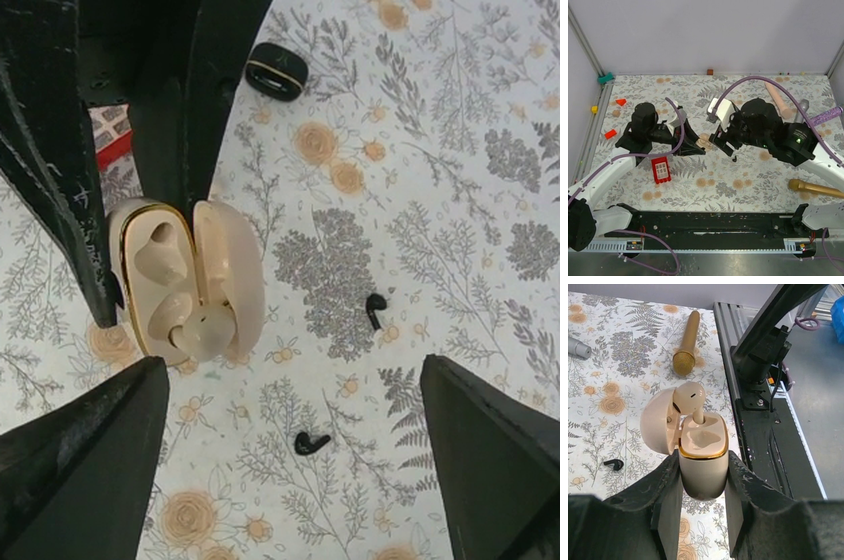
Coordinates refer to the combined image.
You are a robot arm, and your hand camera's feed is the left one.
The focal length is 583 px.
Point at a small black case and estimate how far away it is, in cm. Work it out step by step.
Position in the image: (276, 68)
Endpoints: (265, 94), (287, 50)
Span in the image = √((287 - 265)² + (94 - 50)²) = 49 px
Physical span ≈ 4.2 cm
Depth = focal length × physical span / span in the image = 583 × 4.2 / 49 = 50.0 cm
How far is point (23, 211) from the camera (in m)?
0.443
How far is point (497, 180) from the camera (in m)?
0.555
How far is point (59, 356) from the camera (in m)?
0.432
